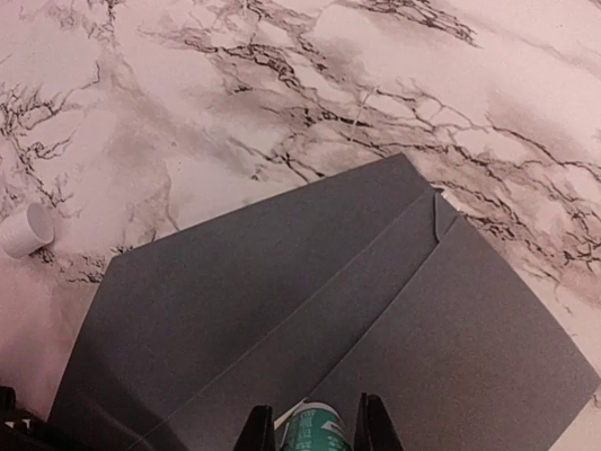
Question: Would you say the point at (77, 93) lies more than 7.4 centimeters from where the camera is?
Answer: Yes.

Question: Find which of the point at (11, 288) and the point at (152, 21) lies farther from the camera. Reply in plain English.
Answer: It's the point at (152, 21).

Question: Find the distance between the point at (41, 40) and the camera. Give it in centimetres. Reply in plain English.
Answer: 19.5 centimeters.

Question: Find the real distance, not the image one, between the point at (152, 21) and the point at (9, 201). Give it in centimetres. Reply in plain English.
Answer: Estimated: 12.4 centimeters.

